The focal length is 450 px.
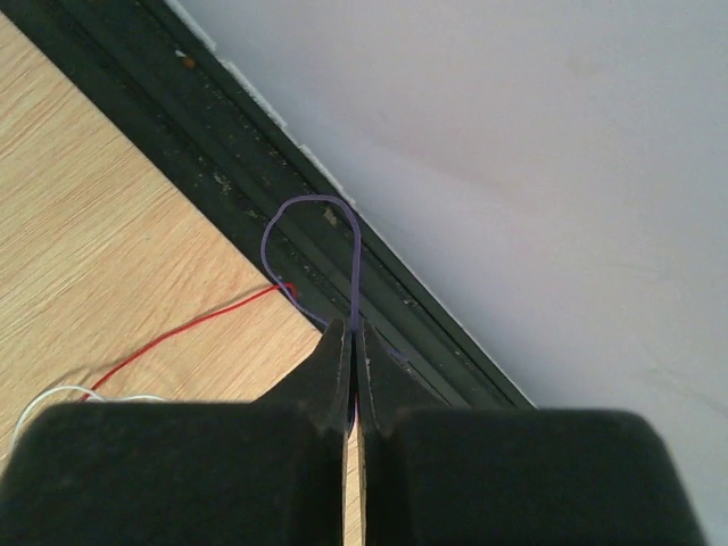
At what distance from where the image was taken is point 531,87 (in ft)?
0.351

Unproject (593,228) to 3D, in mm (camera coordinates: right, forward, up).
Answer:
(67, 131, 14)

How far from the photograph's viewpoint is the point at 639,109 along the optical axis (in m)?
0.090

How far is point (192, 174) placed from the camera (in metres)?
0.257

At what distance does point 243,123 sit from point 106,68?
0.268 ft

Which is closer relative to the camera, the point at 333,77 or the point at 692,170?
the point at 692,170

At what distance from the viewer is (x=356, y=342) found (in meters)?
0.119

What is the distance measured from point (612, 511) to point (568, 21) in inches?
3.57

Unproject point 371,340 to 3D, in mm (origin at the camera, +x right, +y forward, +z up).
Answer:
(1, 117, -17)

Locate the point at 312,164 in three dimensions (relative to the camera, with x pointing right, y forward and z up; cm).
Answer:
(-3.7, 30.4, 7.6)

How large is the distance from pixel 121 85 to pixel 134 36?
1.41 inches

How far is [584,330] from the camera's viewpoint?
19.0cm

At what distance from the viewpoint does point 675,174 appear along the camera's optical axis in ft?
0.311

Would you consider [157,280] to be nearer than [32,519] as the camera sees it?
No

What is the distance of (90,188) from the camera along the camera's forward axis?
229 millimetres

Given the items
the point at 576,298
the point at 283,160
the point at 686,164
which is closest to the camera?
the point at 686,164

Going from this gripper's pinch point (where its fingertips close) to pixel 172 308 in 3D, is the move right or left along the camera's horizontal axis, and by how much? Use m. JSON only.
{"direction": "left", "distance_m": 0.101}

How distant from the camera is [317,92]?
210 mm

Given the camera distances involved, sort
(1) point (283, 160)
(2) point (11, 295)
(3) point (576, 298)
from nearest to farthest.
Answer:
(3) point (576, 298)
(2) point (11, 295)
(1) point (283, 160)

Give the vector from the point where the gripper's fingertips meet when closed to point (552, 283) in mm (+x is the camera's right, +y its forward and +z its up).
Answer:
(80, 29, 15)

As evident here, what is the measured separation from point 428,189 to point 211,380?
0.526ft

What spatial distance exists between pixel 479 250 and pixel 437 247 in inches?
1.66

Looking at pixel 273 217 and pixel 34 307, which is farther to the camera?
pixel 273 217

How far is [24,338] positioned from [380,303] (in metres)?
0.210

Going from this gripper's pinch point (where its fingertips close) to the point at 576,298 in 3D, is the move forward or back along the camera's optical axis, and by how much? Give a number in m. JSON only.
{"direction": "forward", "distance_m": 0.024}

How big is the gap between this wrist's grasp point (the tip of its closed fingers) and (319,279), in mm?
145

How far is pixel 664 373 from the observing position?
165 millimetres
